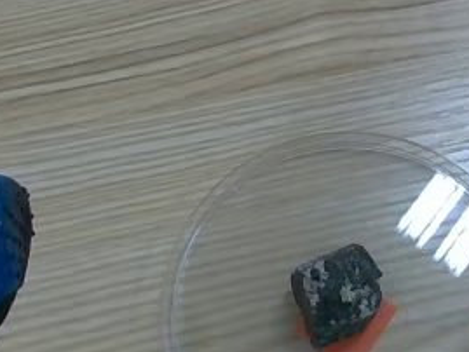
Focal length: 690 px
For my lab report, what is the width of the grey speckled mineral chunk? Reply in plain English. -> For the grey speckled mineral chunk, the width is 2.0 centimeters.
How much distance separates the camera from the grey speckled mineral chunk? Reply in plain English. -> In camera coordinates, the grey speckled mineral chunk has a depth of 16.3 centimeters.
